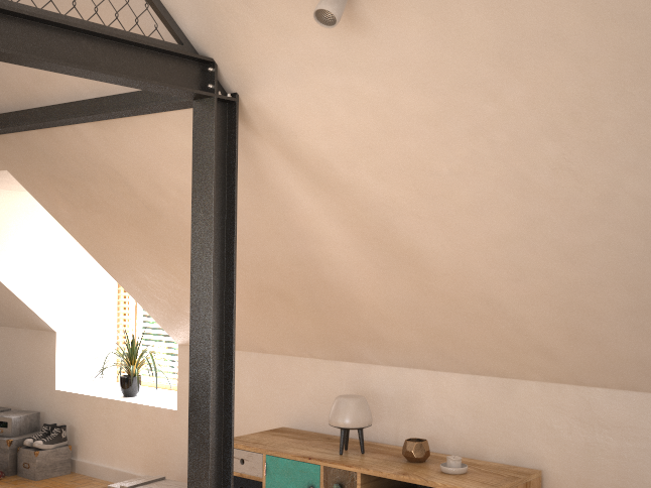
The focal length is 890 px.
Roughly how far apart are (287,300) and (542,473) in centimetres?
166

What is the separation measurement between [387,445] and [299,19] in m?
2.73

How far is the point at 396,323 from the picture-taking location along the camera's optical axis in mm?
4724

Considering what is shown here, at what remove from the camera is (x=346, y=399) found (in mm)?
4809

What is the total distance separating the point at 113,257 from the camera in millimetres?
5606

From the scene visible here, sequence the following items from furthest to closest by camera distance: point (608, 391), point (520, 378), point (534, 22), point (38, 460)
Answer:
point (38, 460)
point (520, 378)
point (608, 391)
point (534, 22)

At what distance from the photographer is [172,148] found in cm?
432

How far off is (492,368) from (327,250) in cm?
109

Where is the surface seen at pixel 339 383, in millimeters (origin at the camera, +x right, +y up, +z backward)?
(83, -844, -5387)

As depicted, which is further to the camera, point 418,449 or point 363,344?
point 363,344

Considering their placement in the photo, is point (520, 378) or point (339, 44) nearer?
point (339, 44)

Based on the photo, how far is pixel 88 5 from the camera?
3.73 metres

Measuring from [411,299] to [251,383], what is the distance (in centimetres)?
177

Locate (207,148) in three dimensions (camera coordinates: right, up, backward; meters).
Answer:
(-0.49, 0.39, -3.68)

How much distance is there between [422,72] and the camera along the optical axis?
126 inches

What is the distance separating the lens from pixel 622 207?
331cm

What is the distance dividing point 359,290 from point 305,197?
0.71 meters

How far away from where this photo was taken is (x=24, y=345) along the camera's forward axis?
7492mm

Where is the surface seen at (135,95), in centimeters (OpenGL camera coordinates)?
(-86, 67, -407)

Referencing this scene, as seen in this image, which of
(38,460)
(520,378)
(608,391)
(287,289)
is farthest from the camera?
(38,460)

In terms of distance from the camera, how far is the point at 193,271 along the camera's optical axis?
372cm

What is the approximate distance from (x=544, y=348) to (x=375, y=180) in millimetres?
1237

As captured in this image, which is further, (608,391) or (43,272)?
(43,272)
